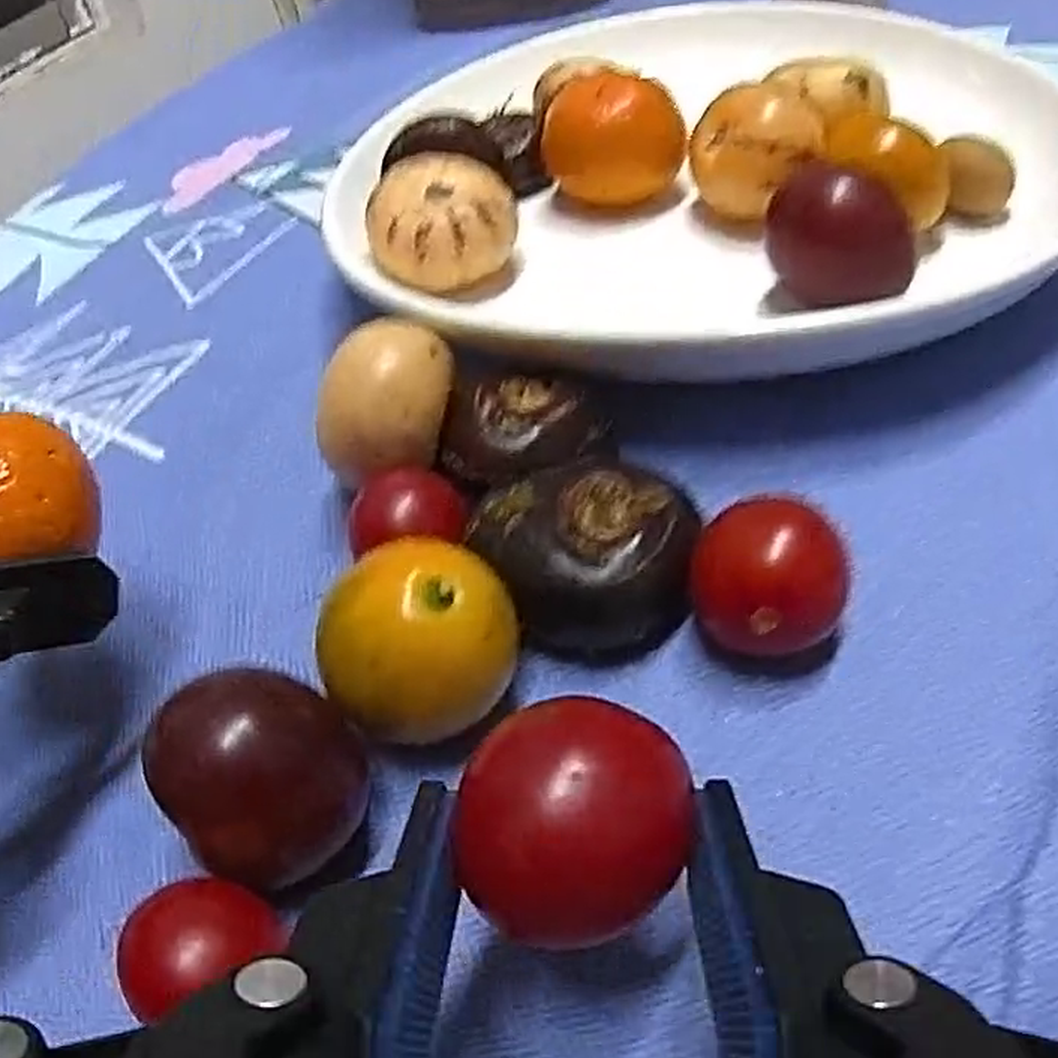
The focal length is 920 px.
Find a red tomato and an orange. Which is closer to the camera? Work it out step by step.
Red tomato: at (573, 818), depth ≈ 10.7 cm
Orange: at (5, 490), depth ≈ 15.5 cm
Depths: 10.7 < 15.5
Closer to the camera: red tomato
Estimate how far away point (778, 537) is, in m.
0.161
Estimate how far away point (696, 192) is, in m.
0.286
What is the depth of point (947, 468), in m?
0.199
